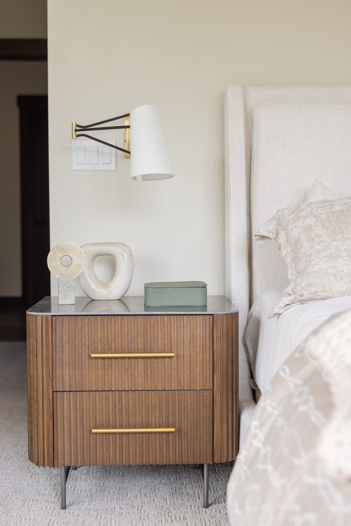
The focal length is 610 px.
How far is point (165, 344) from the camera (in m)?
1.89
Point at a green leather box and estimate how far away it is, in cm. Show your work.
Location: (176, 294)
Edge pixels: (143, 294), (207, 293)
Size in the image = √((207 - 143)² + (294 - 293)²) = 64 px
True size ≈ 20.5 cm
Distance from the camera = focal length · true size / size in the image = 610 · 20.5 / 64 = 195.4 cm
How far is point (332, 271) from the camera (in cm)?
174.7
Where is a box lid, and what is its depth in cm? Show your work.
Location: (175, 284)
Edge pixels: (144, 285), (207, 284)
Size in the image = √((207 - 144)² + (285 - 284)²) = 63 px
True size ≈ 20.4 cm
Distance from the camera = focal length · true size / size in the image = 610 · 20.4 / 63 = 197.5 cm
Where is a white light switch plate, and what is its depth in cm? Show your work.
Location: (93, 156)
Edge pixels: (72, 153), (115, 159)
Size in the image = √((115 - 72)² + (159 - 153)²) = 43 px
True size ≈ 16.5 cm
Distance from the camera = focal length · true size / size in the image = 610 · 16.5 / 43 = 234.1 cm
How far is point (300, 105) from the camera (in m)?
2.18
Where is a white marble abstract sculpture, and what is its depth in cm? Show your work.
Location: (66, 270)
Edge pixels: (66, 242), (66, 304)
Size in the image = 304 - 242 = 62 px
True size ≈ 20.5 cm
Distance from the camera = focal length · true size / size in the image = 610 · 20.5 / 62 = 201.7 cm
